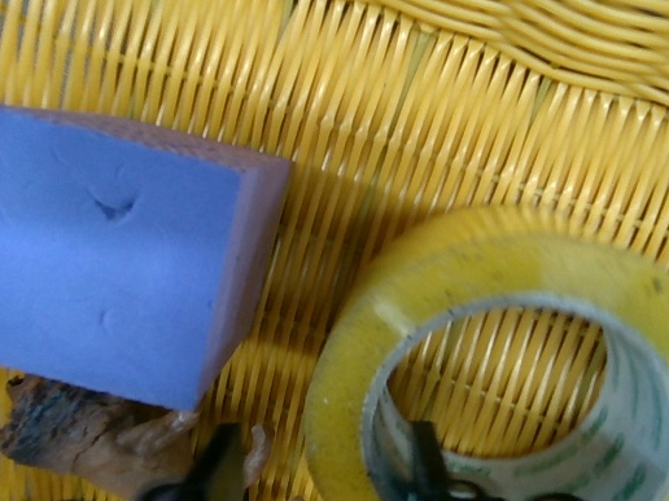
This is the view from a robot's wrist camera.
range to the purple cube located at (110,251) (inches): 4.5
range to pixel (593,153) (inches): 6.0
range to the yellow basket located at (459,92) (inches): 6.0
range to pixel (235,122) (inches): 6.4
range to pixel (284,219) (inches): 6.6
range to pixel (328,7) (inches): 6.0
